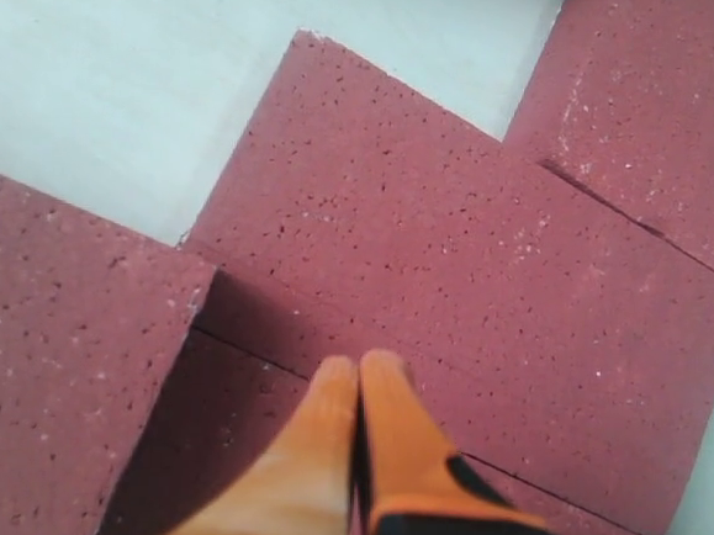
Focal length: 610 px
**Question:** Give the depth of point (673, 3) relative to the camera. A rough figure will do. Reply in plain English.
**Answer:** About 273 mm.

**Question:** Depth check: which is nearer the camera, point (418, 424) or point (47, 68)? Reply in plain English.
**Answer:** Closer: point (418, 424)

**Question:** From the camera, how far is point (671, 445)? A rough figure will do. Reply in plain English.
**Answer:** Point (671, 445) sits about 268 mm away.

**Question:** Which is the more distant of point (197, 388) and point (609, 202)? Reply in plain English.
**Answer:** My answer is point (609, 202).

